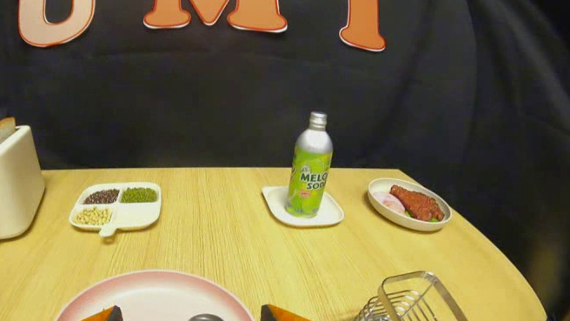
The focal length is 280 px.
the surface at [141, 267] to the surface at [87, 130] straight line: 539 mm.
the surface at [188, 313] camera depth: 241 mm.
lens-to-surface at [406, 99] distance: 827 mm.
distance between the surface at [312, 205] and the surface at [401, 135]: 553 mm.
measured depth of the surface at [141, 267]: 300 mm.
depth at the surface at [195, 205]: 475 mm.
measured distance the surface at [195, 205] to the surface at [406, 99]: 725 mm.
